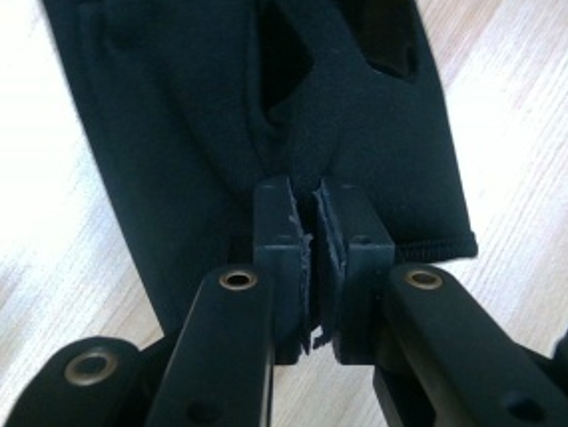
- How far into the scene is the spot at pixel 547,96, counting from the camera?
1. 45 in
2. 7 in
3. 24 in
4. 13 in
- 2. 7 in
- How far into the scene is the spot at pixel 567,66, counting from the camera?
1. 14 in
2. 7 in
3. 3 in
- 2. 7 in
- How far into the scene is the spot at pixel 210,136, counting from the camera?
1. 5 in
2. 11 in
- 1. 5 in
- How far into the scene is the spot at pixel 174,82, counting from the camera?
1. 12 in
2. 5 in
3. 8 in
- 2. 5 in
